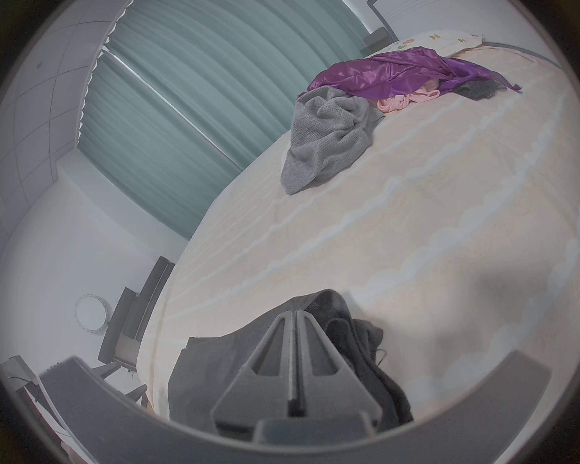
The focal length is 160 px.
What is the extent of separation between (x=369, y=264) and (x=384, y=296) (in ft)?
0.094

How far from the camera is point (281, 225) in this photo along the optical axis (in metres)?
0.251

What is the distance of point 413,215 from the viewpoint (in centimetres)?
11.2

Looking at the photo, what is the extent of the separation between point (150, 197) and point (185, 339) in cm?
236.1

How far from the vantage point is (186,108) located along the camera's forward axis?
1.072m

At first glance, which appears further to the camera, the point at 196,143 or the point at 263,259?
the point at 196,143

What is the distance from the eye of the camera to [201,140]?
1.304 metres

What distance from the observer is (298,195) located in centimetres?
26.8

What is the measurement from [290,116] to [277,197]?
4.100 ft

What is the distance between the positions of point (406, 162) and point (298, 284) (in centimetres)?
17.9

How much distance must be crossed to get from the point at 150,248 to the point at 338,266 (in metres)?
2.645

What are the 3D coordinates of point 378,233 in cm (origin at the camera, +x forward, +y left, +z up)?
(12.9, -7.7, -0.1)

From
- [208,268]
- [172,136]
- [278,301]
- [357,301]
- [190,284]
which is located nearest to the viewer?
[357,301]

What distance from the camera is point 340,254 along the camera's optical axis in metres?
0.144

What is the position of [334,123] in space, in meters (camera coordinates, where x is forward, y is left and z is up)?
(0.205, -0.067, 0.161)

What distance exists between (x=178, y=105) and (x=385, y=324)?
6.200ft

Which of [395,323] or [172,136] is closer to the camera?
[395,323]

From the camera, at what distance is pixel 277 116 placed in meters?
1.185

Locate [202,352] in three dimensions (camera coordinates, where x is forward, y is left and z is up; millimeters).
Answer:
(153, 109, -149)

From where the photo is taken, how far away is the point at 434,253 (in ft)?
0.284

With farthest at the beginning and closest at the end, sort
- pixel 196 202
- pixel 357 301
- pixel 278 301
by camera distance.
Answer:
pixel 196 202 → pixel 278 301 → pixel 357 301

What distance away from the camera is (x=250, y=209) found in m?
0.415

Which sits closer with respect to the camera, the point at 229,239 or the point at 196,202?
the point at 229,239
